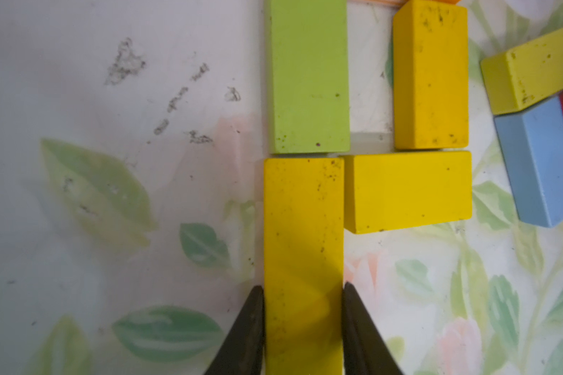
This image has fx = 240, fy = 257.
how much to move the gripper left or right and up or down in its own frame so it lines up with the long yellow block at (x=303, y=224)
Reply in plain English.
To line the gripper up with the long yellow block at (x=303, y=224) in its own frame, it should move 0.1 cm left and 3.1 cm up.
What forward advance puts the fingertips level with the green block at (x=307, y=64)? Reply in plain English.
To be level with the green block at (x=307, y=64), the gripper must still advance 3.2 cm.
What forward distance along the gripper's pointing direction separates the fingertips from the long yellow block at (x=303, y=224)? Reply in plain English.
To be level with the long yellow block at (x=303, y=224), the gripper must still advance 0.6 cm.
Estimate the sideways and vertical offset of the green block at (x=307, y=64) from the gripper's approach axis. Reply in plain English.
To line the gripper up with the green block at (x=307, y=64) in its own frame, it should move 0.1 cm right and 7.9 cm up.
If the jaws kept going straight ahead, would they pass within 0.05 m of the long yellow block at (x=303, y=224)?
yes
